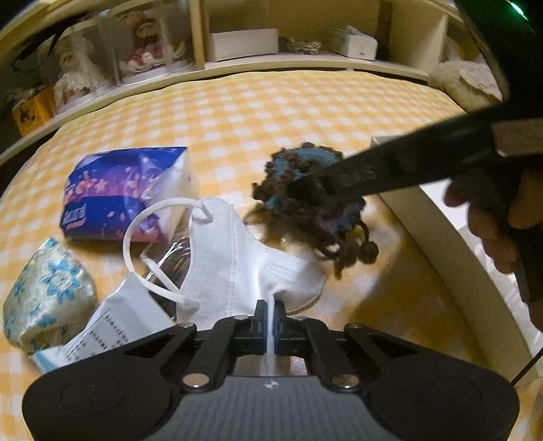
Prompt: Tell me by how much the point at [331, 46] is farther from the camera than the point at [227, 90]. Answer in inches.
Response: ~8.0 inches

Prompt: Less than 50 inches between the lens and the point at [204, 53]?
Response: Yes

Prompt: the depth at the point at [205, 83]? Answer in inches.
Response: ~15.8 inches

Prompt: Camera-to-point at [416, 421] range? Answer in inches.
Response: ~1.4 inches

